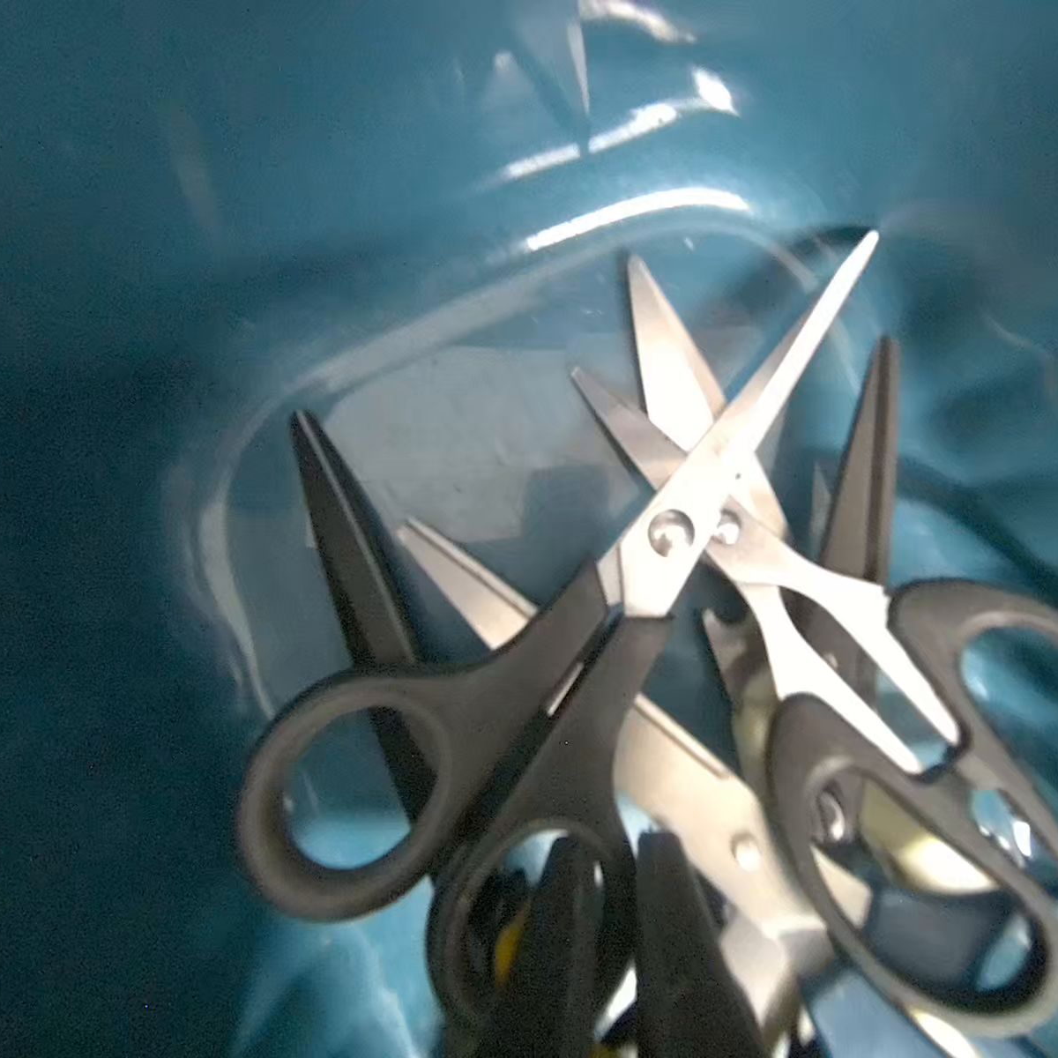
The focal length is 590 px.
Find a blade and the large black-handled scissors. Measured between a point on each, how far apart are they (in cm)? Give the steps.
Blade: at (646, 567), depth ≈ 10.2 cm
Large black-handled scissors: at (834, 747), depth ≈ 9.5 cm
Gap in the image plane ≈ 4.0 cm
Depth gap = 10.2 - 9.5 = 0.7 cm
Straight-line distance = √(gap in the image plane² + depth gap²) = √(4.0² + 0.7²) = 4.1 cm
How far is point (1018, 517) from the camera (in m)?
0.10
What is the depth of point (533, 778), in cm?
9.3
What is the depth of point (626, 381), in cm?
10.9
